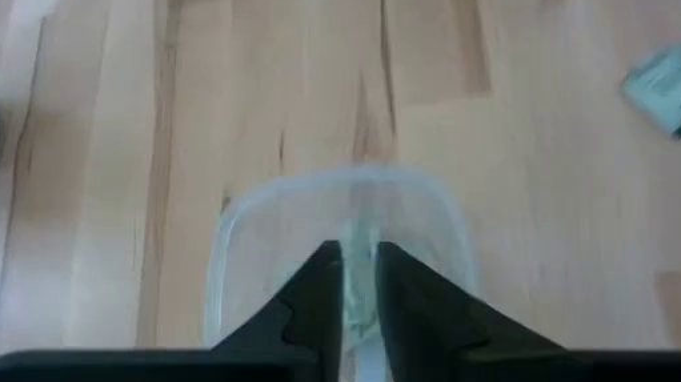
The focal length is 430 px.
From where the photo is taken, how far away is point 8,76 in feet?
0.891

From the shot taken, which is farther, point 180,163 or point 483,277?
point 180,163

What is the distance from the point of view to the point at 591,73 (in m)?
0.182

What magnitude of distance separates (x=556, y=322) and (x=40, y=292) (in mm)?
244

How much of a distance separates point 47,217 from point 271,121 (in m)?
0.140

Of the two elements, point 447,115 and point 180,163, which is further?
point 180,163

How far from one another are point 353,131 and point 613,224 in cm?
11.0

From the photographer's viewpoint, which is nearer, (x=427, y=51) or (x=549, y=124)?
(x=549, y=124)

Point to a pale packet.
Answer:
[359, 290]

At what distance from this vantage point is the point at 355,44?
213mm

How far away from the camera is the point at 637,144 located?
0.170 metres

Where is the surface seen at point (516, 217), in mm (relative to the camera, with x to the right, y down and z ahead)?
(69, 10, 173)

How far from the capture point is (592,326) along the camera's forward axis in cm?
15.7

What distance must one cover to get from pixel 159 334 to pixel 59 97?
0.163 metres

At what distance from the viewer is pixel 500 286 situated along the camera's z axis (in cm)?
16.8

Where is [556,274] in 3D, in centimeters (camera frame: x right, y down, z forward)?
(8.0, 3.1, 16.4)

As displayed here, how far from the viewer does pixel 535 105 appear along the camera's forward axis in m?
0.184

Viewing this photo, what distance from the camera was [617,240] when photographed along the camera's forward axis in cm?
16.2
